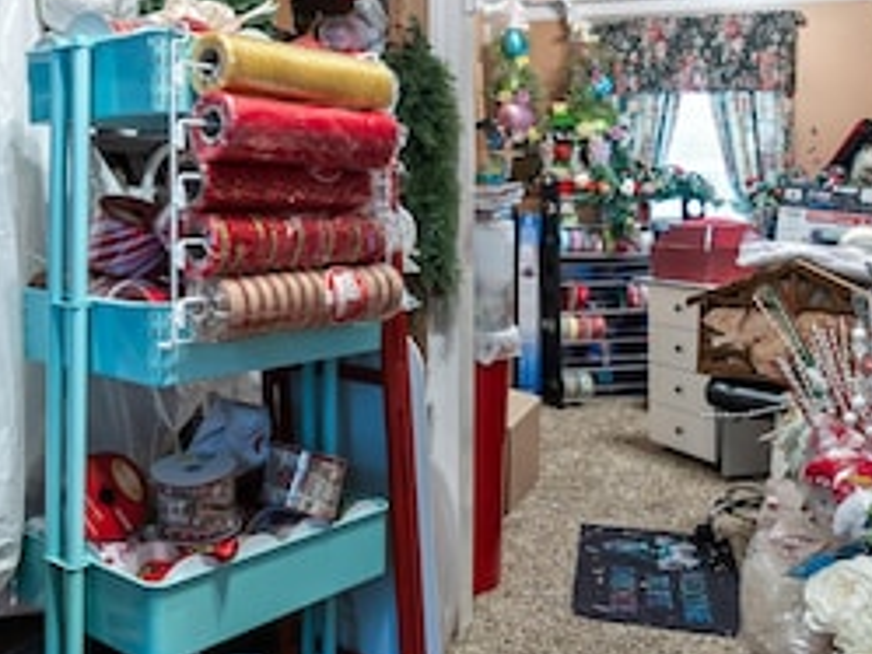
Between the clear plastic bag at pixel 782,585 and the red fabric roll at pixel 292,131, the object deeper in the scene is the clear plastic bag.
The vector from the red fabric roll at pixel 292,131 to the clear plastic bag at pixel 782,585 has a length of 73.2 inches.
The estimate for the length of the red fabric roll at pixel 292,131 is 8.9 inches.
